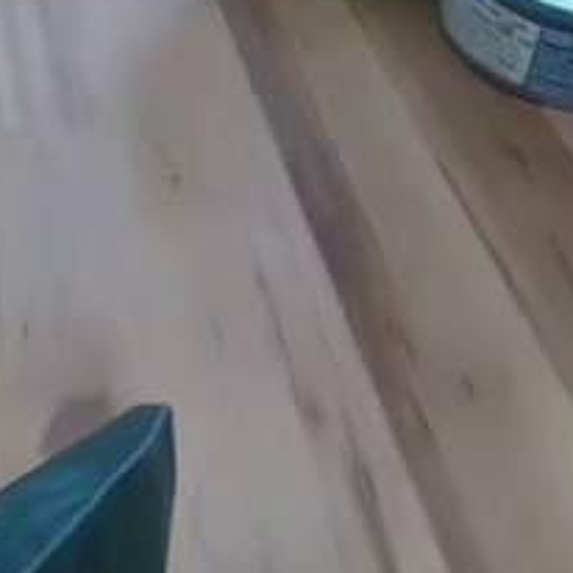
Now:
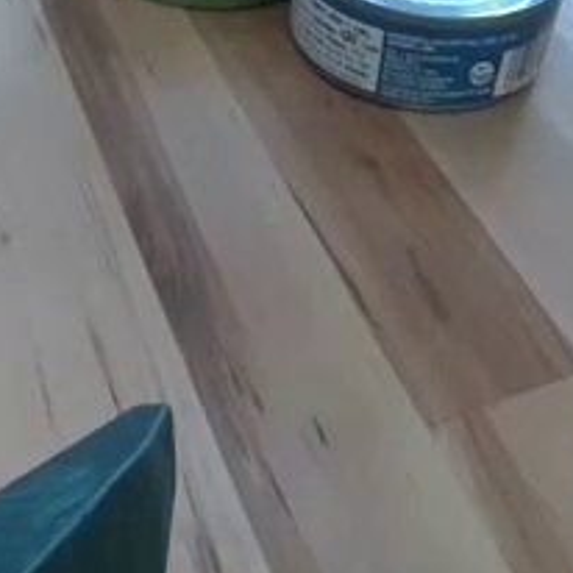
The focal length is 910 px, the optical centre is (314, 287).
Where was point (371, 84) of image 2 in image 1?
[519, 77]
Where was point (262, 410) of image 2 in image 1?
[414, 359]
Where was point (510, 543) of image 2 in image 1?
out of view
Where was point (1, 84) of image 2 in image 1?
[170, 42]
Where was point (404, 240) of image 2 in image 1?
[545, 223]
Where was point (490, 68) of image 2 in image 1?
out of view
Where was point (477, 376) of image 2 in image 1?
out of view
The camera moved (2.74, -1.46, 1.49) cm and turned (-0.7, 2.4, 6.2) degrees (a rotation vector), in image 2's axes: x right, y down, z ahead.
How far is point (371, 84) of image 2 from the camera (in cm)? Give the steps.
In image 1: (519, 77)
Lens distortion: small
With the camera's turn undone = (519, 77) rotated by (0.7, -2.4, -6.2) degrees = (456, 48)
Parallax in x = 456 - 371 = 85 px
Pixels from centre = 456 - 314 = 142 px
Depth = (focal length * move right - pixels from centre * move ahead) / parallax = (910 * 2.74 - 142 * 1.49) / 85 = (2493.4 - 211.58) / 85 = 2281.82 / 85 = 26.8 cm
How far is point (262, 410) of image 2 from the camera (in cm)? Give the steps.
In image 1: (414, 359)
Lens distortion: small
With the camera's turn undone = (414, 359) rotated by (0.7, -2.4, -6.2) degrees = (382, 338)
Parallax in x = 382 - 262 = 120 px
Pixels from centre = 382 - 314 = 68 px
Depth = (focal length * move right - pixels from centre * move ahead) / parallax = (910 * 2.74 - 68 * 1.49) / 120 = (2493.4 - 101.32) / 120 = 2392.08 / 120 = 19.9 cm
